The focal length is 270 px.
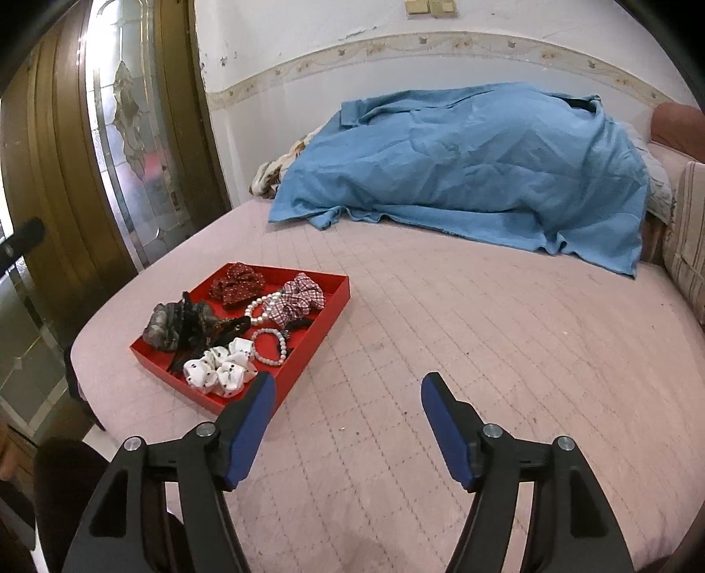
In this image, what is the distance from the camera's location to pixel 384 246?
0.510 meters

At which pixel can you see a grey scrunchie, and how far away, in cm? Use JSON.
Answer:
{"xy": [165, 324], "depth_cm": 29.6}

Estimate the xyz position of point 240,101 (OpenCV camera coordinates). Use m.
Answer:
(-0.500, -0.943, 0.922)

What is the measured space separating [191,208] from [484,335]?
4.087 feet

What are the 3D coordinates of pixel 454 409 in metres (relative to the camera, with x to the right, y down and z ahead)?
(0.037, 0.037, 0.085)

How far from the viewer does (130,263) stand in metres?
0.808

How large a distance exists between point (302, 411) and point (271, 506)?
0.324 ft

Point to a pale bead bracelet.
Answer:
[271,346]

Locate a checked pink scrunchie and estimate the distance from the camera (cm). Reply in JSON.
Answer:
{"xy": [302, 300], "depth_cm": 34.3}

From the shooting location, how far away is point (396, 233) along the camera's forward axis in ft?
1.813

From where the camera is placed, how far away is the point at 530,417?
0.201 metres

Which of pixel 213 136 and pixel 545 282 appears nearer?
pixel 545 282

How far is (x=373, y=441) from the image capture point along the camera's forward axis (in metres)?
0.212

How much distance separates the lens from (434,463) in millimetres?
187

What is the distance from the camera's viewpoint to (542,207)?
43.6 centimetres

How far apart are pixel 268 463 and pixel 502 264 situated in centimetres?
45.3

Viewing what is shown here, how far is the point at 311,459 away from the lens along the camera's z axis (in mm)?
202

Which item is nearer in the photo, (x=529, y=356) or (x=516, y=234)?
(x=529, y=356)

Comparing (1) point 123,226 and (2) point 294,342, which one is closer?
(2) point 294,342

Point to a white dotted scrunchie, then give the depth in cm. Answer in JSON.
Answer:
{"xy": [220, 368], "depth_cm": 25.7}

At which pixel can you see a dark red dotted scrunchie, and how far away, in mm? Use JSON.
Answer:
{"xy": [236, 282], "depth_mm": 406}

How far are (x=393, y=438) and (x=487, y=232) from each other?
1.535ft

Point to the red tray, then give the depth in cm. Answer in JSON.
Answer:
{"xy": [337, 295], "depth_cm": 34.4}
